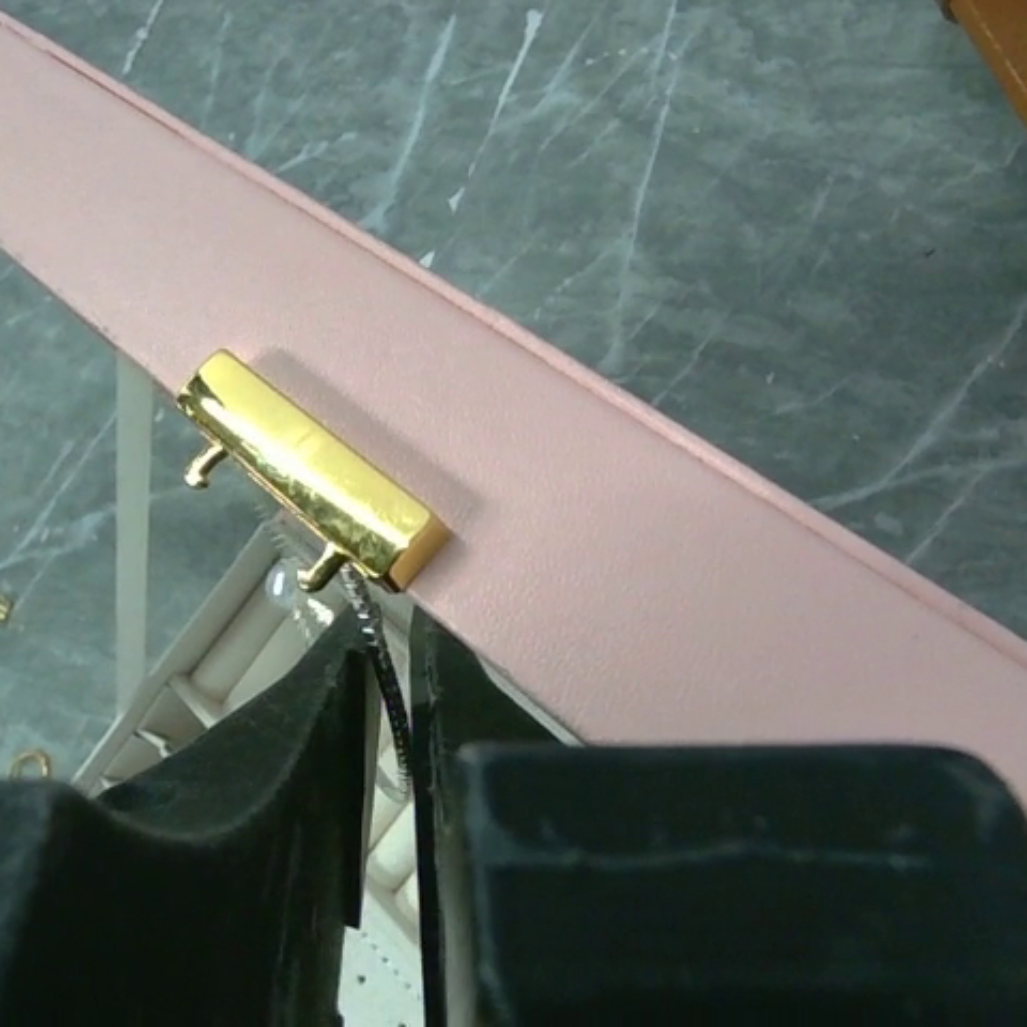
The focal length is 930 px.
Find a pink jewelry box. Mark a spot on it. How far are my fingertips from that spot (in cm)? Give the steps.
Where the fingertips would meet: at (397, 626), depth ≈ 14.9 cm
Pink jewelry box: at (685, 610), depth ≈ 9.3 cm
Forward = object depth - fingertip depth = 9.3 - 14.9 = -5.6 cm
Right of the fingertips ≈ 3.1 cm
Down from the fingertips ≈ -0.8 cm
Total distance = sqrt(forward^2 + right^2 + down^2) = sqrt((-5.6)^2 + 3.1^2 + (-0.8)^2) = 6.5 cm
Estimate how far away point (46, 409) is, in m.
0.461
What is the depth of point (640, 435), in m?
0.100
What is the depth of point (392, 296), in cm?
10.8
